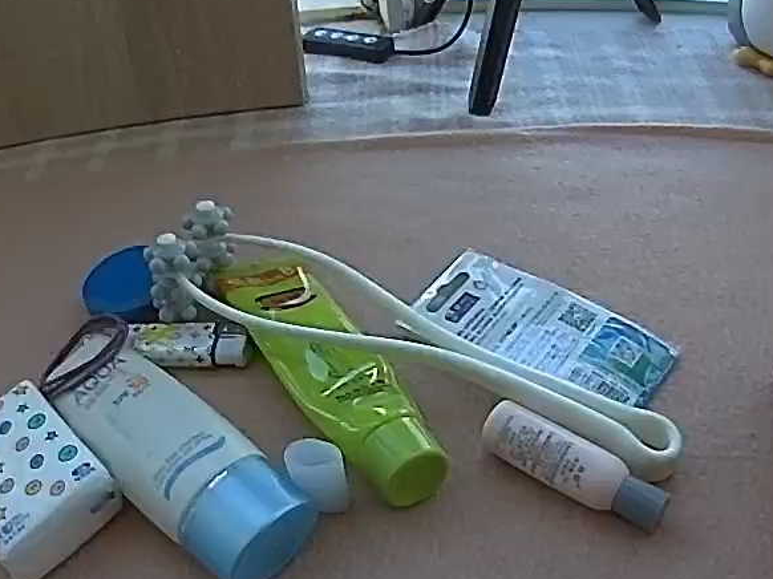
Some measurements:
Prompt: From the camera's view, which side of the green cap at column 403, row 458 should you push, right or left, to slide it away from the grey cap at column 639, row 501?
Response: right

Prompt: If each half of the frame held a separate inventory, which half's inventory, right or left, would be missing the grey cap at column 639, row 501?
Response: left

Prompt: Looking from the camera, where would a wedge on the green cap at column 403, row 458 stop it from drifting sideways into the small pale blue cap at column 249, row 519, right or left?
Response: left

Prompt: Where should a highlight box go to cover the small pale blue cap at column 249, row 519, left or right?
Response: left

